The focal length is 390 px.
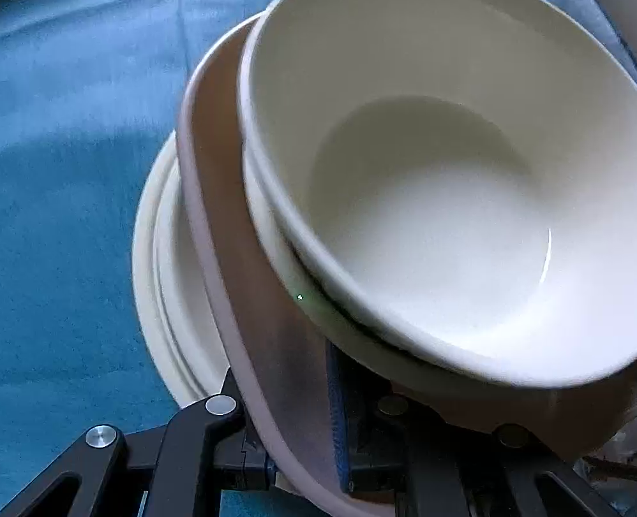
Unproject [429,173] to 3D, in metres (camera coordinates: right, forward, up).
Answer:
(0.035, 0.120, 0.027)

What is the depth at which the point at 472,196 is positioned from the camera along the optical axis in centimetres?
11.9

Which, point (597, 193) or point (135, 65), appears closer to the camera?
point (597, 193)

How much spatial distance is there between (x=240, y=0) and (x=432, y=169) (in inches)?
7.90

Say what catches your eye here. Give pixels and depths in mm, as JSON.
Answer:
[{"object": "blue patterned cloth", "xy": [39, 197], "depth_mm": 167}]

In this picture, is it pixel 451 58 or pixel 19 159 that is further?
pixel 19 159

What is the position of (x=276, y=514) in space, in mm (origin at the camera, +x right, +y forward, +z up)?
(-18, 149, -116)

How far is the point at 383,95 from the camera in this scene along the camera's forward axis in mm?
122

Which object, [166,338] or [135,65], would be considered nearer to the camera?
[166,338]

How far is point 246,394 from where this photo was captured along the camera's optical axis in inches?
3.14

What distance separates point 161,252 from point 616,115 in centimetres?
16.7

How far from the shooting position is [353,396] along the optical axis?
0.085 metres

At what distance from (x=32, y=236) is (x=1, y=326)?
50 millimetres

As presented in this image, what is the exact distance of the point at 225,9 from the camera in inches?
8.60

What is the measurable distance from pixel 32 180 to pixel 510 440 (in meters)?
0.233

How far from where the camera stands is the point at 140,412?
5.92 inches

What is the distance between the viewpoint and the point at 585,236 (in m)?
0.106

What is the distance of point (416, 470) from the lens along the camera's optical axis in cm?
6.4
